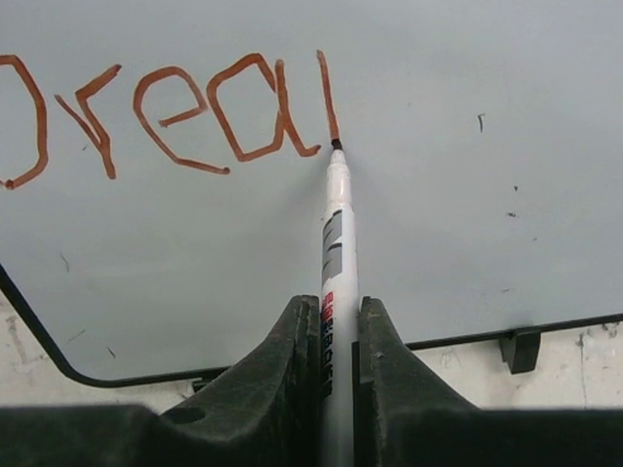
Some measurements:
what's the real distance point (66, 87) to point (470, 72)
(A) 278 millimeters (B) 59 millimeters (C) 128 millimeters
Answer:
C
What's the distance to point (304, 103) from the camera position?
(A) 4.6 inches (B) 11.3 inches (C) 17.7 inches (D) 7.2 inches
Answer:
D
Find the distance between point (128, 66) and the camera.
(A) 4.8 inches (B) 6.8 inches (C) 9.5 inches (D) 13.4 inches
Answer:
B
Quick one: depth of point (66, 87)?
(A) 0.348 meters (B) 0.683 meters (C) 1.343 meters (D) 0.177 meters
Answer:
D
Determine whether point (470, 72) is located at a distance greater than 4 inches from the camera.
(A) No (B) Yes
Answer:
B
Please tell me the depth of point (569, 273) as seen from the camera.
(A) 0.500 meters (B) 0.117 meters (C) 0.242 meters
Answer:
C
